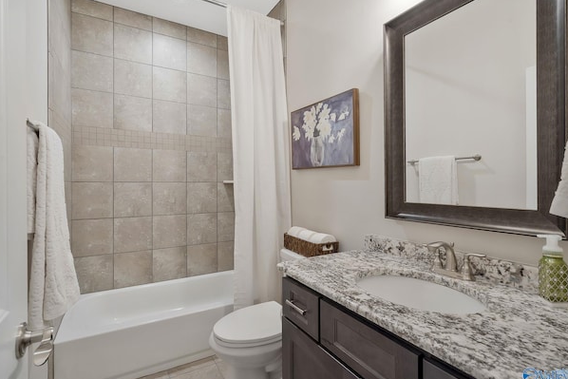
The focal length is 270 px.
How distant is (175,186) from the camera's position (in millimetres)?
2447

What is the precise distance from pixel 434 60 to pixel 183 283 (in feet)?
8.12

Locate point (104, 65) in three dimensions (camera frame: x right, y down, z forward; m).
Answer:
(-1.48, -1.03, 2.15)

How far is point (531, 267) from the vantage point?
88 centimetres

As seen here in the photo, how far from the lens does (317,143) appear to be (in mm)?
1801

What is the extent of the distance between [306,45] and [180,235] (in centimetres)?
193

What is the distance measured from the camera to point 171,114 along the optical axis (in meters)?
2.42

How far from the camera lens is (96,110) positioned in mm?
2131

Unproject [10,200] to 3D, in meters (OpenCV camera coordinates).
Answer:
(-0.56, 0.02, 0.53)

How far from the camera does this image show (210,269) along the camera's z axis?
2632 millimetres

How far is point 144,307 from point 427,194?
2338mm

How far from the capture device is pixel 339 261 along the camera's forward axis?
121 cm

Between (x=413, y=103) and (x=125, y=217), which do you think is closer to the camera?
(x=413, y=103)

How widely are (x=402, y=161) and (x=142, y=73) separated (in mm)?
2235

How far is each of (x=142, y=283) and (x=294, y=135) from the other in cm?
184

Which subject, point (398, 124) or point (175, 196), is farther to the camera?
point (175, 196)

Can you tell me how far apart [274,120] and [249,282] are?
124 cm

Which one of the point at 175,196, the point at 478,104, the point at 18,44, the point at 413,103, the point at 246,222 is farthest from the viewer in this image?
the point at 175,196

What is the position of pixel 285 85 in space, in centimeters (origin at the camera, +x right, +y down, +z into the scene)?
(1, -85, 215)

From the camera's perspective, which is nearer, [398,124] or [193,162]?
[398,124]

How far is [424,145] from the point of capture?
1.22m

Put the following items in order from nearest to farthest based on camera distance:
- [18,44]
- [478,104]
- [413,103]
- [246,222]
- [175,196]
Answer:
[18,44]
[478,104]
[413,103]
[246,222]
[175,196]

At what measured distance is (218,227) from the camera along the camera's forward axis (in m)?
2.67
